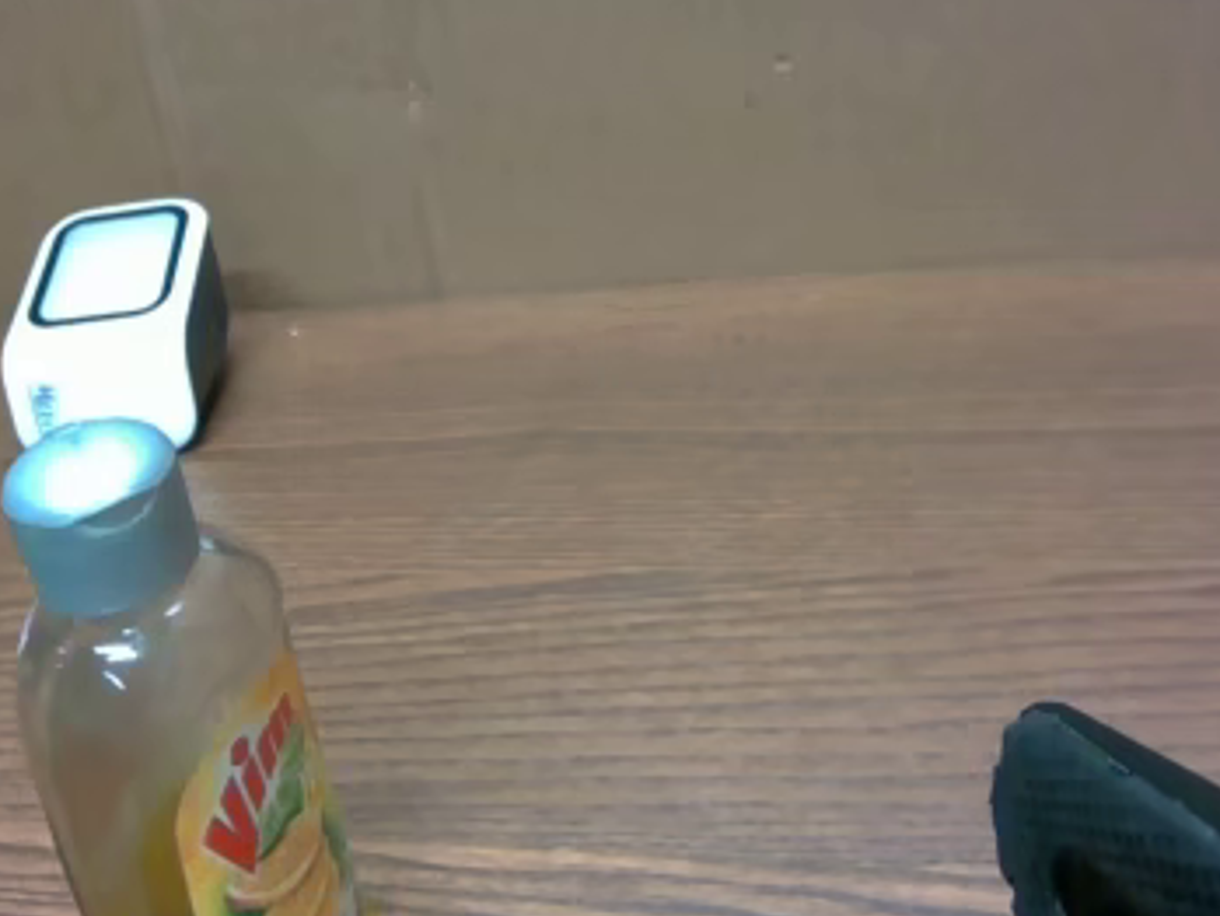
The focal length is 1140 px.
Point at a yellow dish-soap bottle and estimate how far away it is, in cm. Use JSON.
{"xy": [166, 711], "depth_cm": 21.2}
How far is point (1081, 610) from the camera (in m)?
0.356
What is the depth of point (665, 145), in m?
0.597
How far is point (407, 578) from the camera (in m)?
0.425
